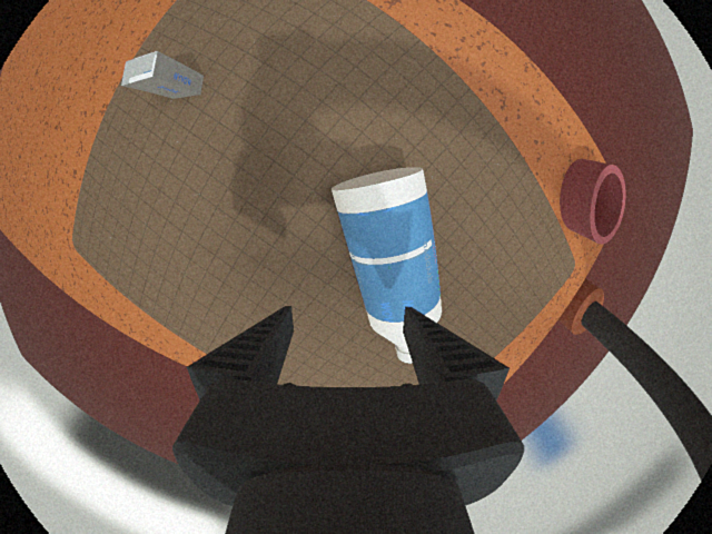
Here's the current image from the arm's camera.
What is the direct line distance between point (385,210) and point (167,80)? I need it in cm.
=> 17 cm.
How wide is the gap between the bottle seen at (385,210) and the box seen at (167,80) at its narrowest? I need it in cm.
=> 14 cm.
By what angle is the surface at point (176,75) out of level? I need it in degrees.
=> 90 deg.
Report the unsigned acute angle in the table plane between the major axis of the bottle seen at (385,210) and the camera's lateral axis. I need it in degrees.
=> 76 deg.
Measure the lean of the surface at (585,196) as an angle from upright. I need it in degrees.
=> 1 deg.
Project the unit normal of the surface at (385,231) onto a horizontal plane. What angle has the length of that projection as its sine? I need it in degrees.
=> 13 deg.
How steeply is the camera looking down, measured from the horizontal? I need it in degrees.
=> 64 deg.
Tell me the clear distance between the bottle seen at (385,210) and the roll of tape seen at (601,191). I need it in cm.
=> 19 cm.
